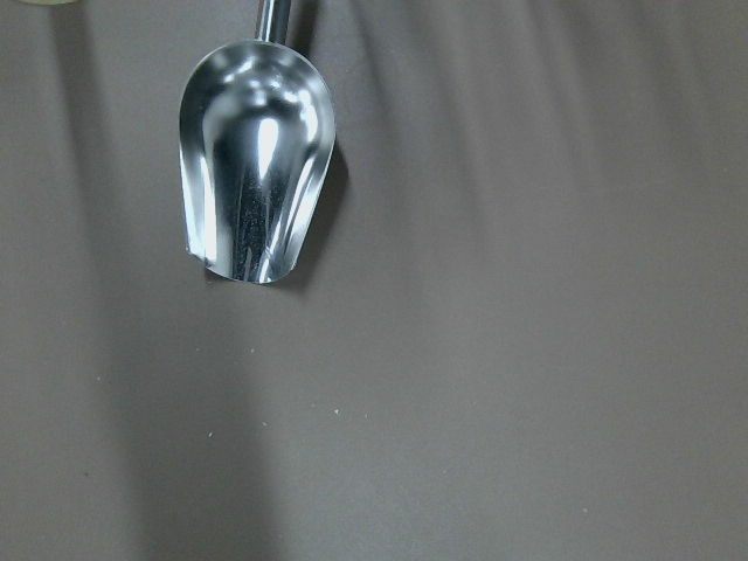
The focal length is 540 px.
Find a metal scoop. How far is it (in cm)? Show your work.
Position in the image: (255, 113)
Edges: (257, 22), (257, 282)
Apparent size = 282 − 22 = 260 px
Actual size ≈ 16.1 cm
Distance = focal length × actual size ÷ apparent size = 540 × 16.1 ÷ 260 = 33.4 cm
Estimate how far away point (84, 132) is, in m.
0.365
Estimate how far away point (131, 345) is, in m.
0.357
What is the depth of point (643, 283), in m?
0.371
